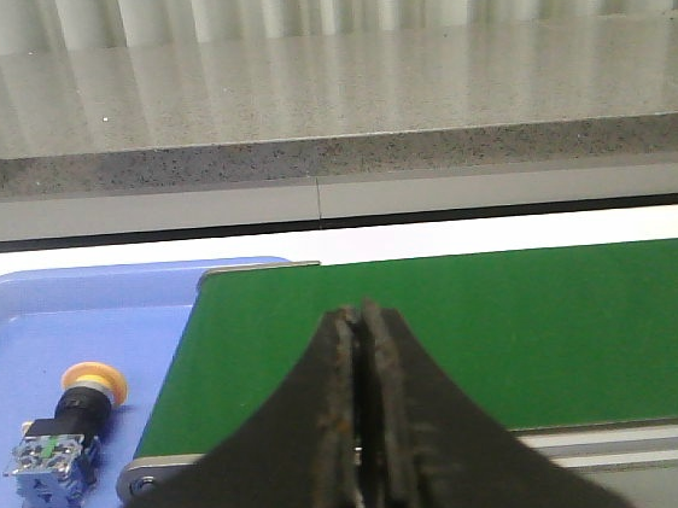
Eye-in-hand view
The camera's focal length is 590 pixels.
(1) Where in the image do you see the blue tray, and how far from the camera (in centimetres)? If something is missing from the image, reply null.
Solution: (42, 314), 48.3 centimeters
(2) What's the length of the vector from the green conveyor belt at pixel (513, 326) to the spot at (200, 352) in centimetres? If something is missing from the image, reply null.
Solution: 16.6
